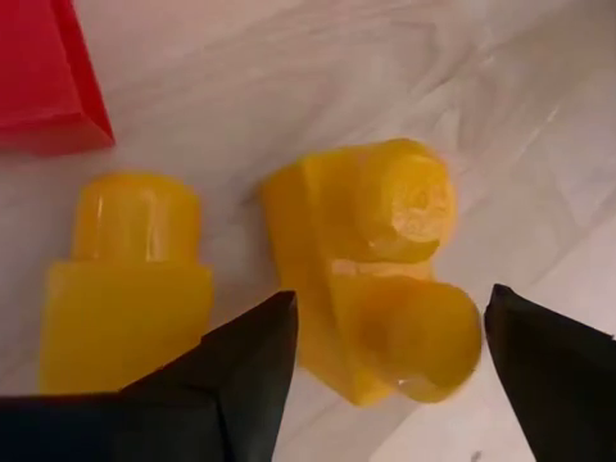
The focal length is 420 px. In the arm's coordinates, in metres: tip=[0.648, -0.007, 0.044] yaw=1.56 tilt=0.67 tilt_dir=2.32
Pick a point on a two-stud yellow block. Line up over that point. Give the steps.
Two-stud yellow block: pixel (374, 262)
Going straight down, the gripper lands at: (390, 304)
Error right in the image ≈ -0.009 m
Error up in the image ≈ 0.011 m
Image right, in the arm's axes = (cos(yaw), sin(yaw)) = (cos(1.56), sin(1.56)) = (0.011, 1.000)
Image up, in the arm's axes = (-sin(yaw), cos(yaw)) = (-1.000, 0.011)
Move = error right · image right + error up · image up = -0.009 · (0.011, 1.000) + 0.011 · (-1.000, 0.011) = (-0.011, -0.009) m
New position = tip + move = (0.648, -0.007) + (-0.011, -0.009) = (0.637, -0.016) m
Distance to move = √((-0.011)² + (-0.009)²) = 0.014 m
Lined up already (within 0.02 m)? 0.014 < 0.02, so yes
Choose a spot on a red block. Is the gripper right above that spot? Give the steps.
Red block: pixel (8, 64)
Going straight down, the gripper lands at: (390, 304)
Error right in the image ≈ -0.084 m
Error up in the image ≈ 0.048 m
Image right, in the arm's axes = (cos(yaw), sin(yaw)) = (cos(1.56), sin(1.56)) = (0.011, 1.000)
Image up, in the arm's axes = (-sin(yaw), cos(yaw)) = (-1.000, 0.011)
Move = error right · image right + error up · image up = -0.084 · (0.011, 1.000) + 0.048 · (-1.000, 0.011) = (-0.049, -0.083) m
New position = tip + move = (0.648, -0.007) + (-0.049, -0.083) = (0.599, -0.090) m
Distance to move = √((-0.049)² + (-0.083)²) = 0.096 m
Lined up (within 0.02 m)? 0.096 ≥ 0.02, so no
